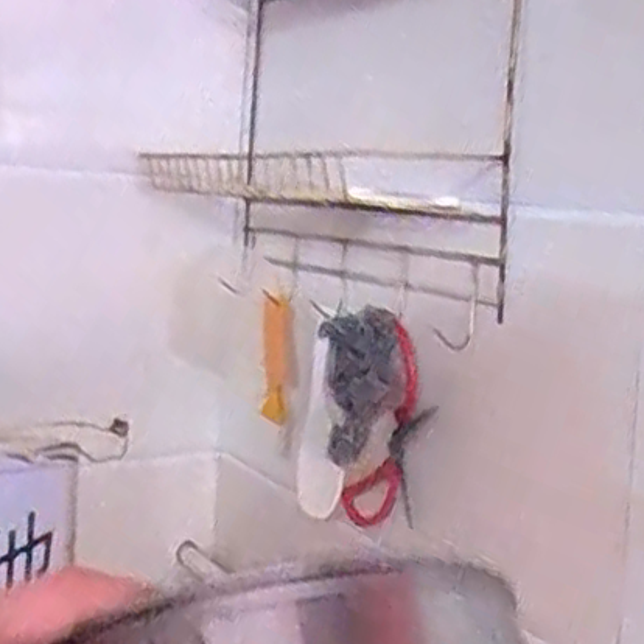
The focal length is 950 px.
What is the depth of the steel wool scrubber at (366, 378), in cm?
77.2
